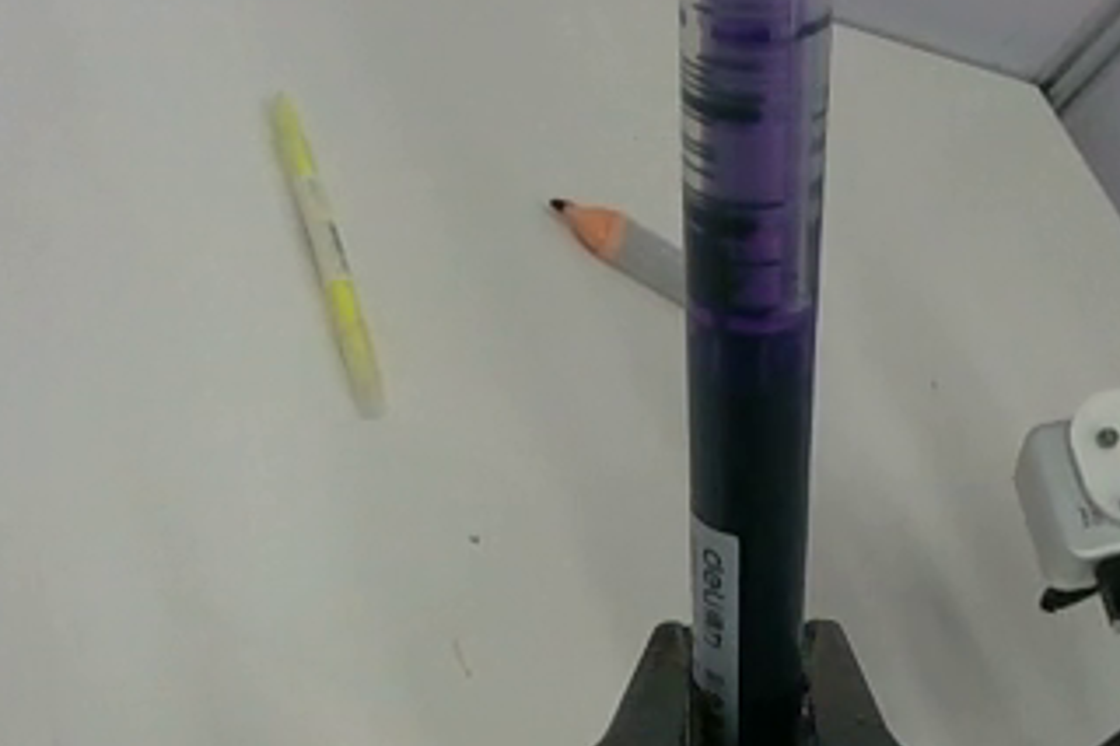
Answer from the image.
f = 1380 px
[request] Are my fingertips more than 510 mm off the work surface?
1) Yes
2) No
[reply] 2) No
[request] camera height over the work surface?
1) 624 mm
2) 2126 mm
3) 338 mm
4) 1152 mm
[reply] 3) 338 mm
